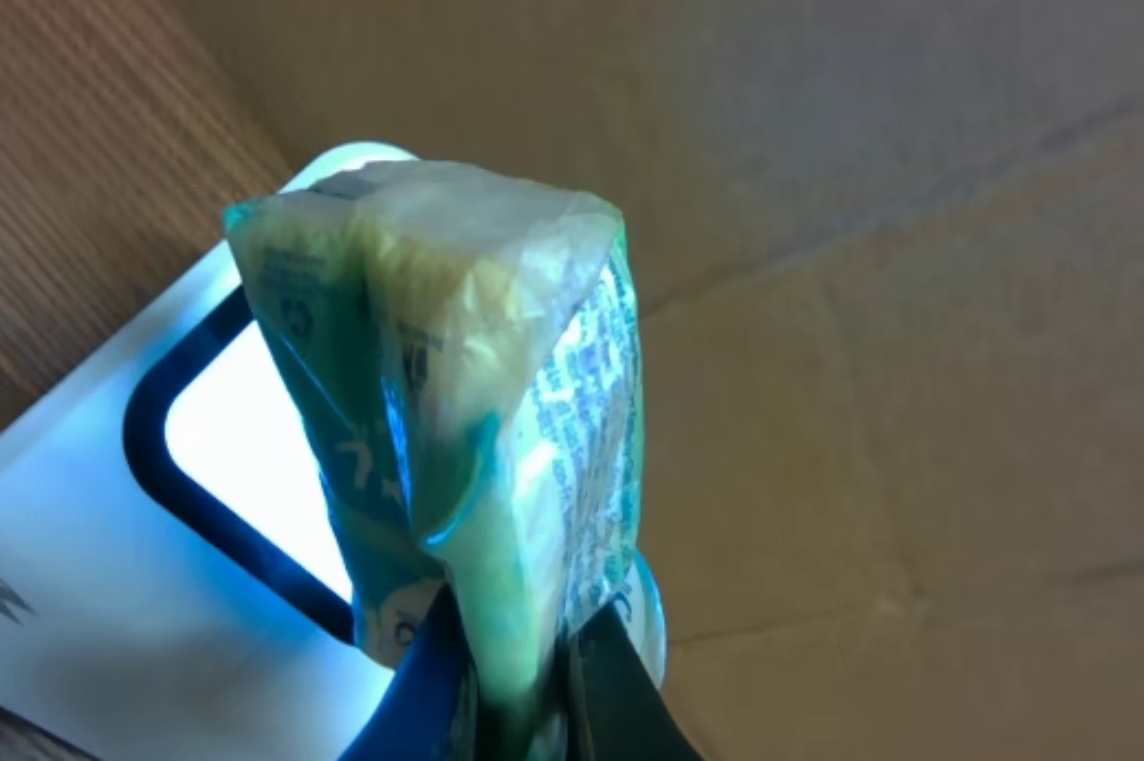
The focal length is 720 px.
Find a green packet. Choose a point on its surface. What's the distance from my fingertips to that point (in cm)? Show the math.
Where the fingertips would meet: pixel (544, 627), depth ~ 9.5 cm
Green packet: pixel (436, 271), depth ~ 6.7 cm
Forward = object depth - fingertip depth = 6.7 - 9.5 = -2.8 cm
Right of the fingertips ~ -1.0 cm
Down from the fingertips ~ -4.4 cm
Straight-line distance = sqrt(forward**2 + right**2 + down**2) = sqrt((-2.8)**2 + (-1.0)**2 + (-4.4)**2) = 5.3 cm
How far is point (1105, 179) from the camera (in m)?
0.178
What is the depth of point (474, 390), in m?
0.066
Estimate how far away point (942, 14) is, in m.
0.174
